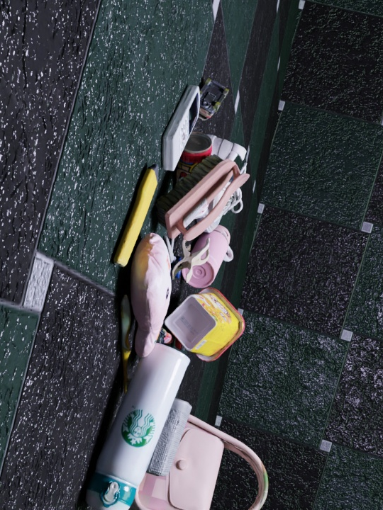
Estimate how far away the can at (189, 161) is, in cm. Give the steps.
Edges: (201, 133), (176, 187)
Actual size across the view ≈ 9.3 cm
Size in the image = √((201 - 176)² + (187 - 133)²) = 60 px
Focal length ≈ 650 px
Distance = focal length · actual size / size in the image = 650 · 9.3 / 60 = 100.8 cm
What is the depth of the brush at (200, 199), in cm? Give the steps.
Edges: (170, 238), (247, 173)
Actual size across the view ≈ 14.6 cm
Size in the image = √((247 - 170)² + (238 - 173)²) = 101 px
Distance = focal length · actual size / size in the image = 650 · 14.6 / 101 = 94.0 cm
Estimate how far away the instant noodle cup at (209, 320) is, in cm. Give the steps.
Edges: (183, 300), (229, 347)
Actual size across the view ≈ 12.1 cm
Size in the image = √((229 - 183)² + (347 - 300)²) = 66 px
Distance = focal length · actual size / size in the image = 650 · 12.1 / 66 = 119.2 cm
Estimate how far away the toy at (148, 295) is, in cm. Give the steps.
Edges: (150, 232), (150, 353)
Actual size across the view ≈ 15.9 cm
Size in the image = 353 - 232 = 121 px
Distance = focal length · actual size / size in the image = 650 · 15.9 / 121 = 85.4 cm
